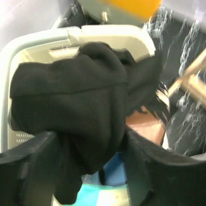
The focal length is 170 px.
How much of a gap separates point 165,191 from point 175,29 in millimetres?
582

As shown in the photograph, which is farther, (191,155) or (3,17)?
(191,155)

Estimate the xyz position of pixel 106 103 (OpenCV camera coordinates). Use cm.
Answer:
(0.3, 0.0, 12.3)

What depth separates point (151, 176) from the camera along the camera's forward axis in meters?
0.069

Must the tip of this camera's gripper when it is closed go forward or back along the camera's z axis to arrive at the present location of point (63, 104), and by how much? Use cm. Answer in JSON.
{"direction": "back", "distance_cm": 3.1}

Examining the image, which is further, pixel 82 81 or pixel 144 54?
pixel 144 54

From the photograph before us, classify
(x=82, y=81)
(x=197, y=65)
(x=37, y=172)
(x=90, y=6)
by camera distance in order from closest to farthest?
(x=37, y=172), (x=82, y=81), (x=197, y=65), (x=90, y=6)

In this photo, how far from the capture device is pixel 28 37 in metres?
0.294

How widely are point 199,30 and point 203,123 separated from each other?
29.3 cm

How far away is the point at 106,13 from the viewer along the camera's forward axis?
45.3cm

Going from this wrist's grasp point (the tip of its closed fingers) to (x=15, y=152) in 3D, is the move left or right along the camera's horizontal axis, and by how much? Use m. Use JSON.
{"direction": "left", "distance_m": 0.031}

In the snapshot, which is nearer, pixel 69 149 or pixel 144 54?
pixel 69 149

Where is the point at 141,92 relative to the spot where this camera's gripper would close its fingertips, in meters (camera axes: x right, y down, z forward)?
(0.047, -0.030, 0.012)

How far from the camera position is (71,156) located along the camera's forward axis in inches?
5.41

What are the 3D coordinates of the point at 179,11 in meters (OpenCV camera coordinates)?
(0.242, -0.292, 0.547)

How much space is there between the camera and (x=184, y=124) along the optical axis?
1.547ft

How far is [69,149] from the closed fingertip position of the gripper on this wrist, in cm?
2.8

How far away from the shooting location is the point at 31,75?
0.417 ft

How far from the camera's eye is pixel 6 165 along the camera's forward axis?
0.171ft

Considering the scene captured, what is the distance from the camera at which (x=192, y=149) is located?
457mm

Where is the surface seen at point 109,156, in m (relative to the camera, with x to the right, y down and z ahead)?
(0.005, 0.042, 0.132)

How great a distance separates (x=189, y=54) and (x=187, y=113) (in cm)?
18.4

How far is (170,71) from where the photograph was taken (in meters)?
0.504

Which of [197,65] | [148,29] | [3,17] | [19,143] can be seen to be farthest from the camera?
[148,29]

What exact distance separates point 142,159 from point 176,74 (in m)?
0.479

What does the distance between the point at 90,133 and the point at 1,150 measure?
0.196 metres

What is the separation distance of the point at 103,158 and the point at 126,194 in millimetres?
344
